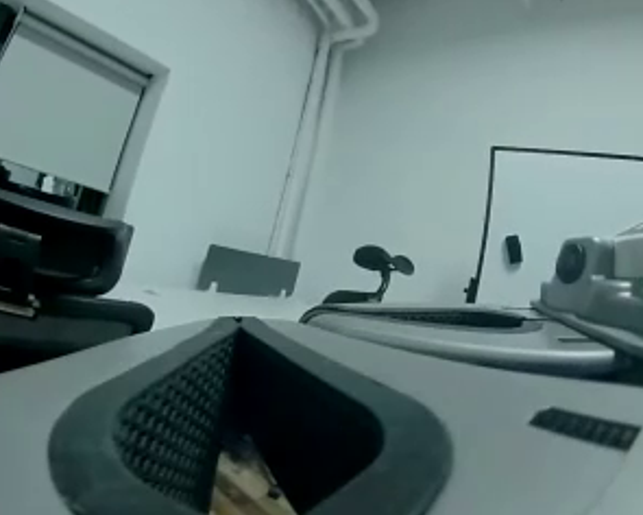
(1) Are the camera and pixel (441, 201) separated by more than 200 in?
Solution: No.
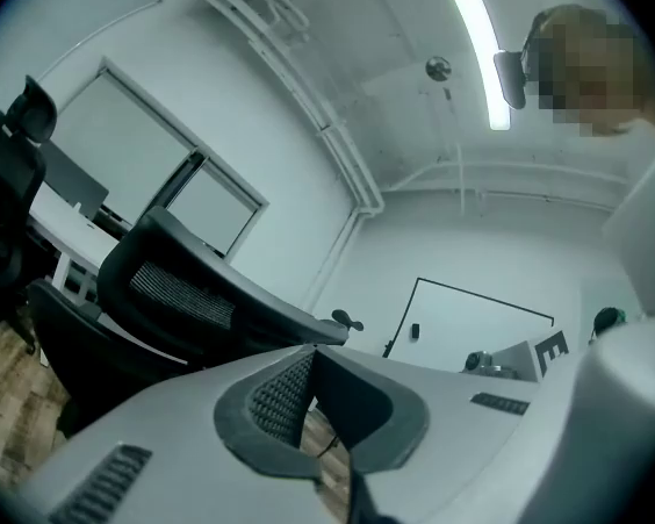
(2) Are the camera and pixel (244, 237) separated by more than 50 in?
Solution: Yes.
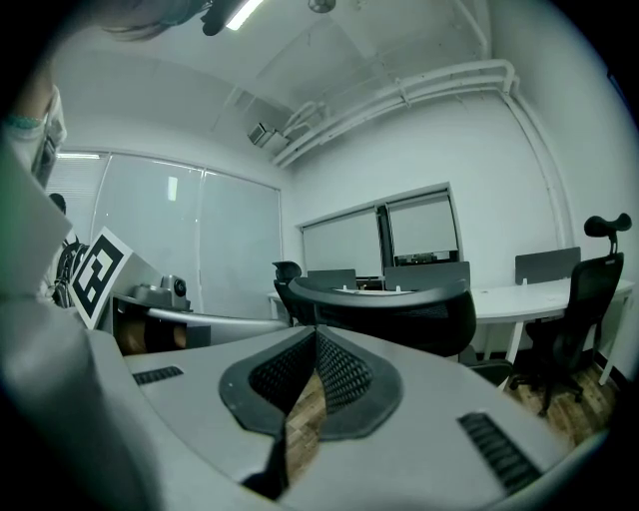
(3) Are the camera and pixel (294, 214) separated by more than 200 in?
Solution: No.
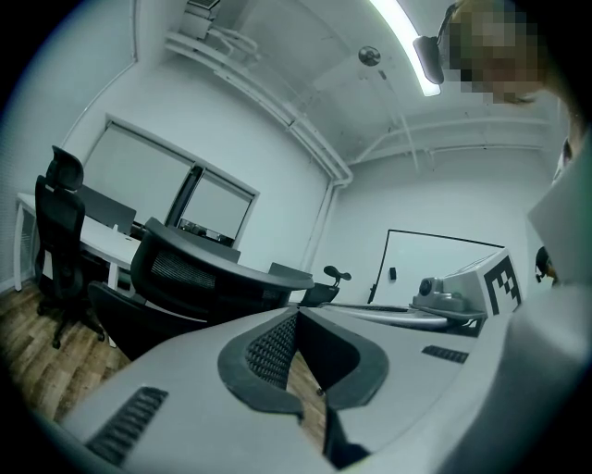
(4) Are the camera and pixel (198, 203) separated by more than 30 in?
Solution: Yes.
